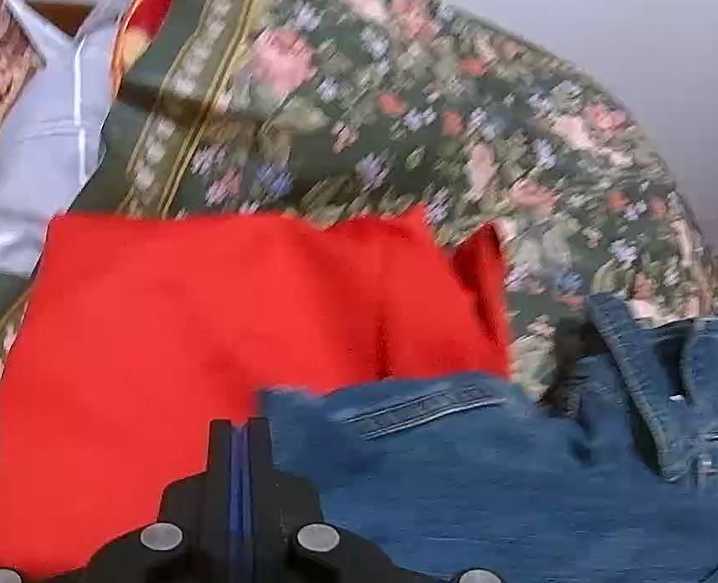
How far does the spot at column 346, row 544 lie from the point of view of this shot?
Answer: 0.077 meters.
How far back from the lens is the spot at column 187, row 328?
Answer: 0.211 meters.
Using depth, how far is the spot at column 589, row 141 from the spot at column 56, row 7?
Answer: 0.682 meters.
